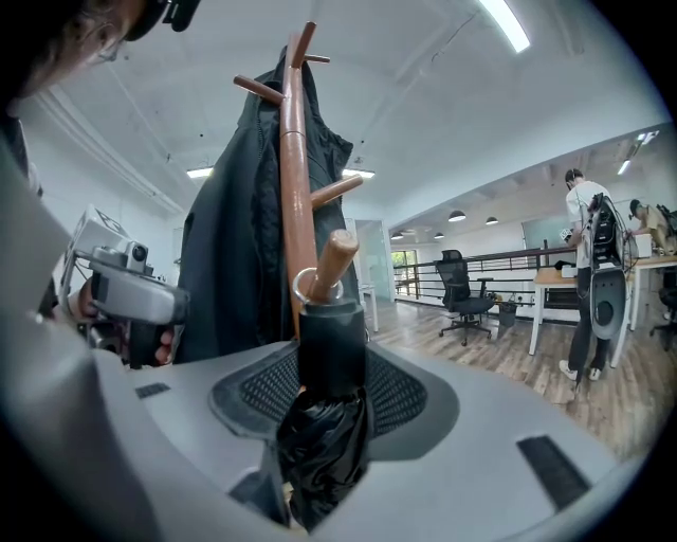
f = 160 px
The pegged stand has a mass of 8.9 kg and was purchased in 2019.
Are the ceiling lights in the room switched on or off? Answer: Switched on.
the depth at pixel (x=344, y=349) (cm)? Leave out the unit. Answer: 8.6
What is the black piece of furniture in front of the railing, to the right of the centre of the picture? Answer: It is an office chair.
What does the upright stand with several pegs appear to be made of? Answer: The stand appears to be made of wood.
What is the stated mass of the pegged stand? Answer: 8.9 kg
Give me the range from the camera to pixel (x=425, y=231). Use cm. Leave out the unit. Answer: 443.2
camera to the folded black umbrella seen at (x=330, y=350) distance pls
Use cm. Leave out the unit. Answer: 8.5
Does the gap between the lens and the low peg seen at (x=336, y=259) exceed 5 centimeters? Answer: Yes
